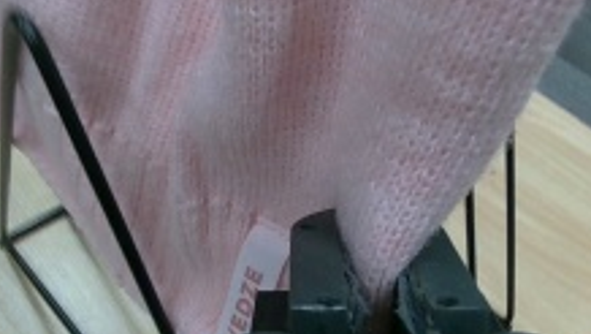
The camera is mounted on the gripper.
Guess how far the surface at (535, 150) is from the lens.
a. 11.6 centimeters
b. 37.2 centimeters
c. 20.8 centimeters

b. 37.2 centimeters

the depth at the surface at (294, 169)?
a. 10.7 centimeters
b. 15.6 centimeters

a. 10.7 centimeters

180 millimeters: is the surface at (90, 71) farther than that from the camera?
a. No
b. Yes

a. No

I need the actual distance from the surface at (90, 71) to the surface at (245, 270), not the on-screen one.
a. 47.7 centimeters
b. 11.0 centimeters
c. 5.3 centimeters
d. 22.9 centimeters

c. 5.3 centimeters

